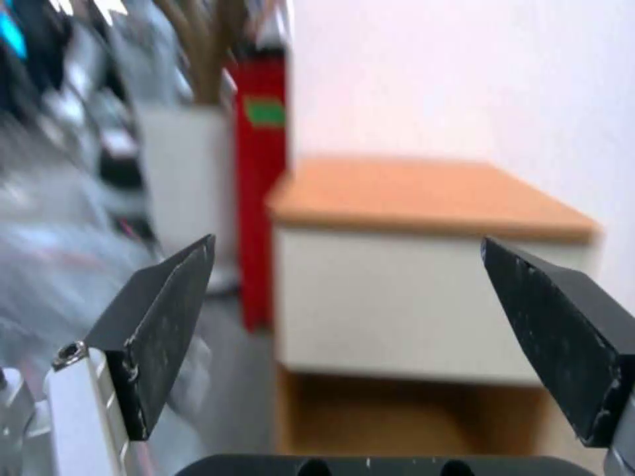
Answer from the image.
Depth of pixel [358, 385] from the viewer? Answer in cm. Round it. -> 74 centimeters
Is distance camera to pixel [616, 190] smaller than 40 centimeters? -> no
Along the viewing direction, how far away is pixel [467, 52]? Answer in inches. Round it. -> 24 inches
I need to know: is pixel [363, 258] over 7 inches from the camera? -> yes
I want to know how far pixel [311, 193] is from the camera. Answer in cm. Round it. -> 44 centimeters
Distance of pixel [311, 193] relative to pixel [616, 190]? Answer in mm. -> 647 millimeters
